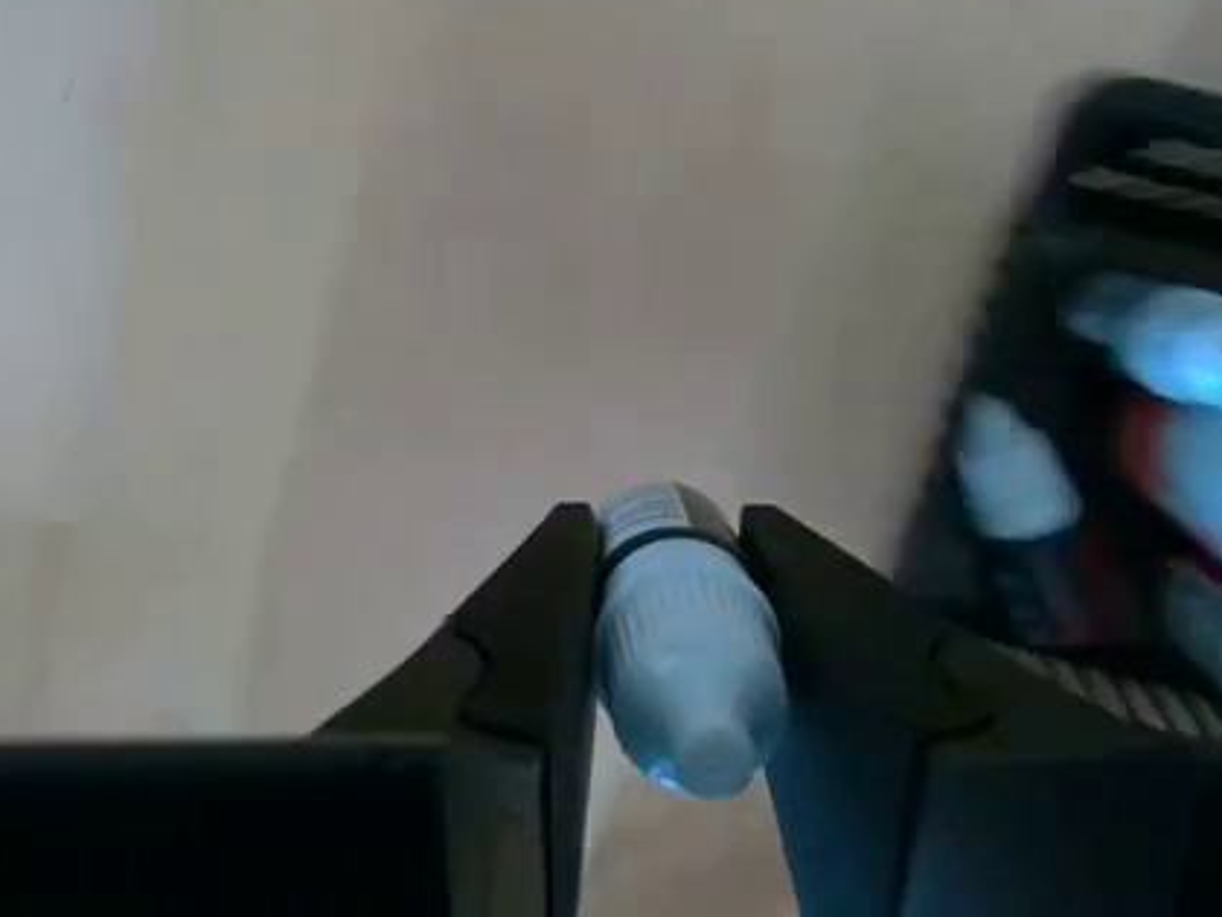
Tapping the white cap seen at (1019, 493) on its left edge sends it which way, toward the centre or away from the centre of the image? away from the centre
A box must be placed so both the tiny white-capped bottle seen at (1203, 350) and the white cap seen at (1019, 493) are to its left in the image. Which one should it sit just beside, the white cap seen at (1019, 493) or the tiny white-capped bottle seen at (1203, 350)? the tiny white-capped bottle
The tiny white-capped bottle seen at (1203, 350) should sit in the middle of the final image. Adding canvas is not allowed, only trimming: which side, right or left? left
